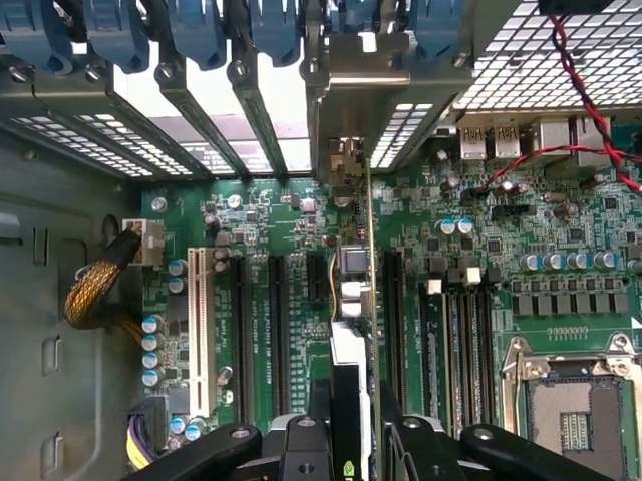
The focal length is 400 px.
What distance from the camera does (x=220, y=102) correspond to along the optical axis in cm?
12.4

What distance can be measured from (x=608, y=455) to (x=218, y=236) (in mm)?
240

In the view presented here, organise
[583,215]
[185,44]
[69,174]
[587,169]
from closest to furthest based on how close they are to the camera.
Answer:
[185,44] → [69,174] → [587,169] → [583,215]

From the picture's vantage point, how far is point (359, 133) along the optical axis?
0.493 ft

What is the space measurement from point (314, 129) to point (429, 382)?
147 millimetres

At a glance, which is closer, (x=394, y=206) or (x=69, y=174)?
(x=69, y=174)

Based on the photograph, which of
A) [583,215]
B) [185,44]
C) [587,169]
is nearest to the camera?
[185,44]

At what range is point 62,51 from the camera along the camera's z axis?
0.101 meters

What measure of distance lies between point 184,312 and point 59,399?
0.224 feet

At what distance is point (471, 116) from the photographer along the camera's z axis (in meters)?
0.189

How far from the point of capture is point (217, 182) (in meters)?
0.219

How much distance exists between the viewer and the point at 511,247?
0.217m

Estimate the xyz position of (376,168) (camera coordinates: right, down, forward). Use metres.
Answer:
(0.030, -0.040, 0.208)

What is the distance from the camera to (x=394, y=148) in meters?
0.172

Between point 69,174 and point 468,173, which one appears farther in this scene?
point 468,173

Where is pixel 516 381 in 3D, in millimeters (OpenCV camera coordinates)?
(97, 67, 193)

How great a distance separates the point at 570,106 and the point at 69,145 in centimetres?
21.9

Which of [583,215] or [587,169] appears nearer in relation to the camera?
[587,169]

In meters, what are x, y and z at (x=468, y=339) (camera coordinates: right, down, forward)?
(0.080, 0.051, 0.212)

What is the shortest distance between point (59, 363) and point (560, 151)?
9.56 inches

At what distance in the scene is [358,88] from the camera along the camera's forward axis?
11.2 cm

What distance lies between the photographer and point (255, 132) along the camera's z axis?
0.147 meters

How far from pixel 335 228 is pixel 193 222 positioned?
0.079 meters
